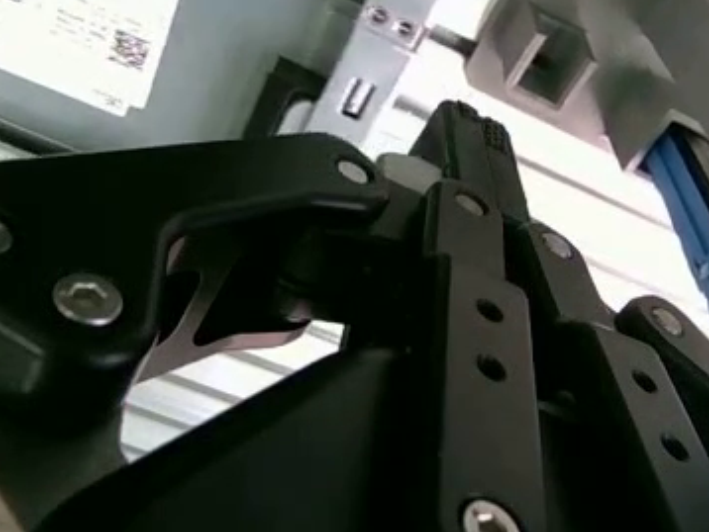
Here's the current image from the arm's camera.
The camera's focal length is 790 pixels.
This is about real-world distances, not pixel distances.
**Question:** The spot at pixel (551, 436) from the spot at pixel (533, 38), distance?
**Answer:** Going straight from the spot at pixel (551, 436) to the spot at pixel (533, 38) covers 255 millimeters.

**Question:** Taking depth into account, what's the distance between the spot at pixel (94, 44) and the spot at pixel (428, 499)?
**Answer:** Straight-line distance, the spot at pixel (94, 44) to the spot at pixel (428, 499): 183 millimeters.

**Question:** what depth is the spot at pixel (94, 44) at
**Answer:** The spot at pixel (94, 44) sits 213 millimeters from the camera.

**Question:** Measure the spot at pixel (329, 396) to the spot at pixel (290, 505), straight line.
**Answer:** As the crow flies, the spot at pixel (329, 396) to the spot at pixel (290, 505) is 15 millimeters.

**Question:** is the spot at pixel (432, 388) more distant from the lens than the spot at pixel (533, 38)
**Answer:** No.

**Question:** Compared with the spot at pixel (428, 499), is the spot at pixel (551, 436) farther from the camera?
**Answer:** Yes.

